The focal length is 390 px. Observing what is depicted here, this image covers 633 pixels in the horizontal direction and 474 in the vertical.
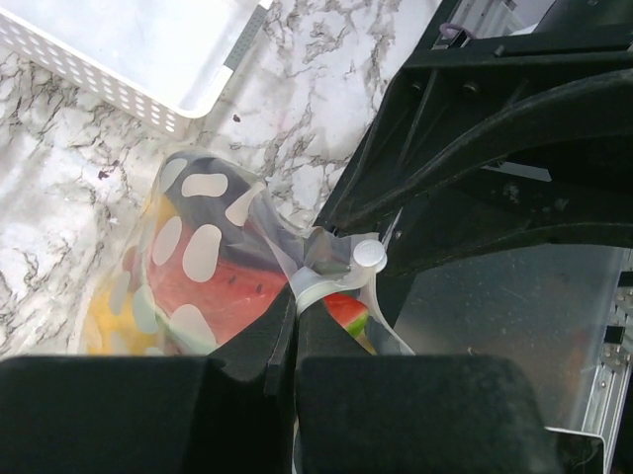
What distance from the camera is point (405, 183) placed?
0.159 meters

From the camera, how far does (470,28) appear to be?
0.616 metres

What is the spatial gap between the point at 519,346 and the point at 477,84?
52.7 centimetres

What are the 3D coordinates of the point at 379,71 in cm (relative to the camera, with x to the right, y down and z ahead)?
(8.2, -23.5, 53.2)

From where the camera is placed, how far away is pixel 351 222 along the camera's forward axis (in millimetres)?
172

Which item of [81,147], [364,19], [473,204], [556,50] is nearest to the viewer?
[556,50]

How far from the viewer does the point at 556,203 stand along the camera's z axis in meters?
0.168

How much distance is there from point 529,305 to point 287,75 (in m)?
0.485

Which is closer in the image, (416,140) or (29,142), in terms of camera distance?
(416,140)

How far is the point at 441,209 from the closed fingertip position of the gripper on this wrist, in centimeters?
9.6

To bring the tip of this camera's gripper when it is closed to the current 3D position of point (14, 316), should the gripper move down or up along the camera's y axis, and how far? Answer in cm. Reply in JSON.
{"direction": "down", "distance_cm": 4.6}

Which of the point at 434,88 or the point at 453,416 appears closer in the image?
the point at 453,416

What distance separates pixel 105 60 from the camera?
0.388 metres

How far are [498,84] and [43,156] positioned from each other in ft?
1.277

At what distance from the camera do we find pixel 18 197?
1.132 feet

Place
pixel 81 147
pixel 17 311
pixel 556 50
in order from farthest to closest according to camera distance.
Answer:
pixel 81 147 > pixel 17 311 > pixel 556 50

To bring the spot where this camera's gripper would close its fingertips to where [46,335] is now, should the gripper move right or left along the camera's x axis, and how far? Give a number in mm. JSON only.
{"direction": "left", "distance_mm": 236}

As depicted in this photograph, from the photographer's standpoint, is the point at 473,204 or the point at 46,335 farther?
the point at 46,335

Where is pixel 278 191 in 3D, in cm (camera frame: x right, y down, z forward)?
(-4.8, -5.9, 44.8)

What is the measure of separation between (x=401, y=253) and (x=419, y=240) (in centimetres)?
1.2

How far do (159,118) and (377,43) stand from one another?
32.9 centimetres

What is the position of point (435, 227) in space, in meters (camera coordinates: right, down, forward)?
(0.060, -0.007, 0.201)

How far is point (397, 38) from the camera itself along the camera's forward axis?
0.553 m

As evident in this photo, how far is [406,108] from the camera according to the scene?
7.14 inches

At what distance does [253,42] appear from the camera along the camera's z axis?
1.510 feet

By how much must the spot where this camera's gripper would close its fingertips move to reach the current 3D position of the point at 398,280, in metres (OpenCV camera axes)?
(0.107, 0.031, 0.348)

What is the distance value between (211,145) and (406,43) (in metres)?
0.336
